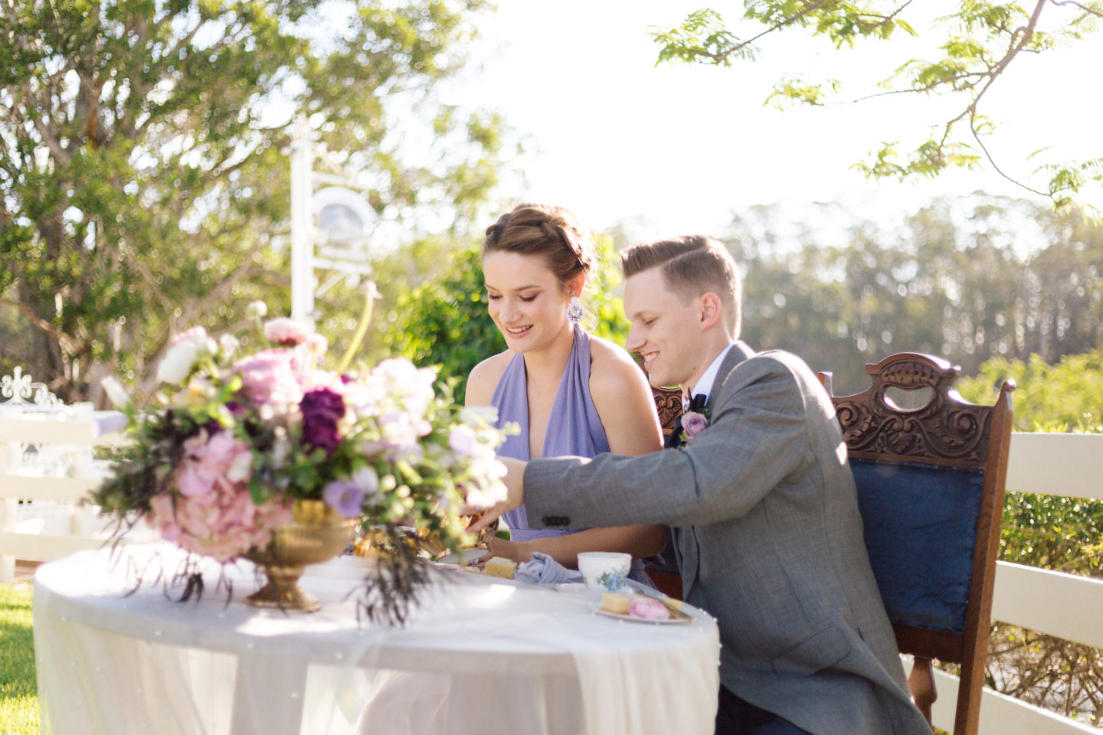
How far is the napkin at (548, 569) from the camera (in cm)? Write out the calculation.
Endpoints: (514, 576), (582, 576)
True span ≈ 16.0 cm
Span in the image = 582 - 514 = 68 px
Focal length ≈ 930 px
Depth = focal length · true span / span in the image = 930 · 16.0 / 68 = 218.8 cm
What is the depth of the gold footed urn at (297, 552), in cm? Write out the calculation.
Endpoints: (321, 501), (269, 608)
True span ≈ 20.0 cm
Span in the image = √((321 - 269)² + (608 - 501)²) = 119 px
Depth = focal length · true span / span in the image = 930 · 20.0 / 119 = 156.3 cm
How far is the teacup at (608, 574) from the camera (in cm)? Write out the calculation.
Endpoints: (577, 564), (631, 564)
True span ≈ 11.9 cm
Span in the image = 631 - 577 = 54 px
Depth = focal length · true span / span in the image = 930 · 11.9 / 54 = 204.9 cm
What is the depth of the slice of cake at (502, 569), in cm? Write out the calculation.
Endpoints: (484, 564), (515, 570)
True span ≈ 7.4 cm
Span in the image = √((515 - 484)² + (570 - 564)²) = 32 px
Depth = focal length · true span / span in the image = 930 · 7.4 / 32 = 215.1 cm
